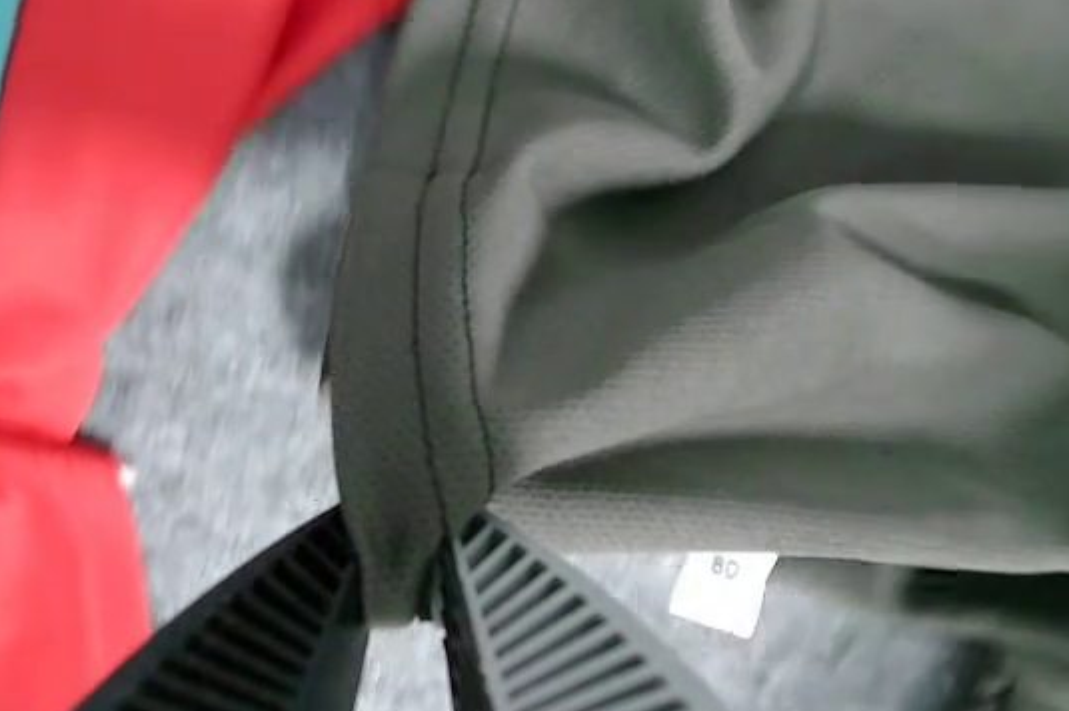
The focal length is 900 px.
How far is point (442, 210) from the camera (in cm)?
15.0
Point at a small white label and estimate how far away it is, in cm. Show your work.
Pixel: (726, 594)
Edge pixels: (677, 571), (761, 597)
Size in the image = √((761 − 677)² + (597 − 571)²) = 88 px
Real size ≈ 2.1 cm
Depth = focal length × real size / size in the image = 900 × 2.1 / 88 = 21.5 cm
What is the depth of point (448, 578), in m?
0.113
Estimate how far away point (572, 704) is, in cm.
8.6
